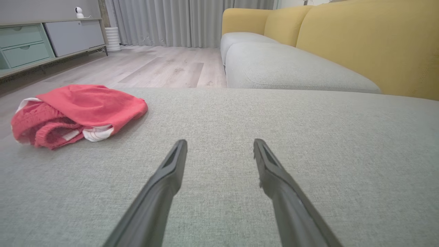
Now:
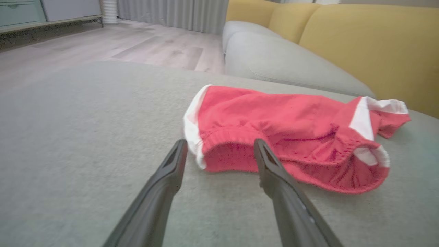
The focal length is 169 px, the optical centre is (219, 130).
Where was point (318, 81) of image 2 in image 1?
[318, 81]
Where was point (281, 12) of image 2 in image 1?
[274, 18]
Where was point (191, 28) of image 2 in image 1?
[190, 45]
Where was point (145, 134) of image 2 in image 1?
[155, 155]
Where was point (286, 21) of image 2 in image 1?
[281, 26]
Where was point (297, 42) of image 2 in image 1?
[294, 45]
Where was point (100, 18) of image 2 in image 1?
[104, 47]
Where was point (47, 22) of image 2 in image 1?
[56, 57]
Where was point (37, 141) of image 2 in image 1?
[59, 173]
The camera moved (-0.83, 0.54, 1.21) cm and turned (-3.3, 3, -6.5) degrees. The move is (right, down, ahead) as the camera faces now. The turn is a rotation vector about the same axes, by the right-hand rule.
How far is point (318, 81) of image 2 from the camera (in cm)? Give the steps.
In image 1: (318, 81)
Lens distortion: small
Without the rotation = (318, 81) rotated by (3.3, -3, 6.5) degrees = (313, 83)
Parallax in x = 313 − 318 = -5 px, too small to triangulate
Depth ≈ 60.2 cm
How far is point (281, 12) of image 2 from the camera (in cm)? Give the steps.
In image 1: (274, 18)
Lens distortion: small
Without the rotation = (274, 18) rotated by (3.3, -3, 6.5) degrees = (279, 12)
Parallax in x = 279 − 281 = -2 px, too small to triangulate
Depth ≈ 193.5 cm
